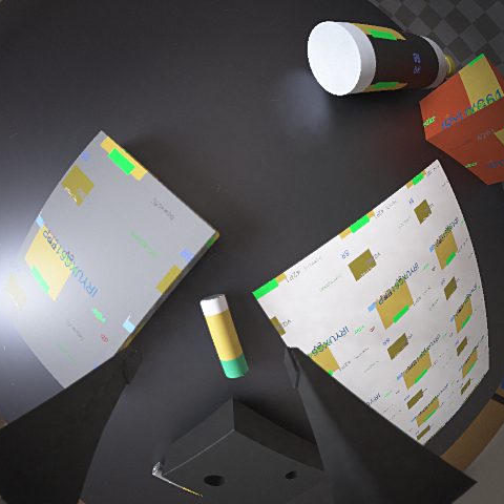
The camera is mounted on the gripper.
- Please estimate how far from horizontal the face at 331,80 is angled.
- ~90°.
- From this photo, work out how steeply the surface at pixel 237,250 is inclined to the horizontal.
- ~0°.
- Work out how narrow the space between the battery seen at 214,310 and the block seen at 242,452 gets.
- ~0.023 metres.
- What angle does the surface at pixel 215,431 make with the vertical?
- ~0°.
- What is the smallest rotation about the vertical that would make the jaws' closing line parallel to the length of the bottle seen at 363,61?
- ~24°.
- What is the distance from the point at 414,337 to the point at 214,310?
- ~0.164 metres.
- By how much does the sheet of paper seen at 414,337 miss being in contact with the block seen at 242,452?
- ~0.026 metres.
